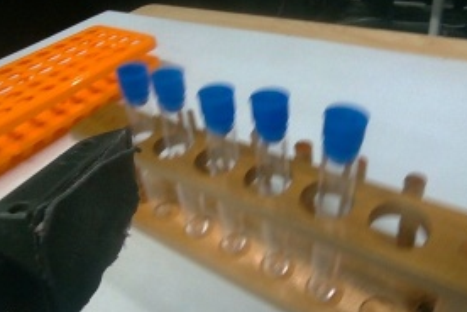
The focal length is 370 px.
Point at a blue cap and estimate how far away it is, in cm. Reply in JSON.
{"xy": [268, 99], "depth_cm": 14.8}
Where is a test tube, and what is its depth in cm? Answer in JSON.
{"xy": [346, 117], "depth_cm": 13.3}
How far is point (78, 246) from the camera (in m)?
0.068
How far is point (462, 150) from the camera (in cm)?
28.9
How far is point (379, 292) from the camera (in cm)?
19.2
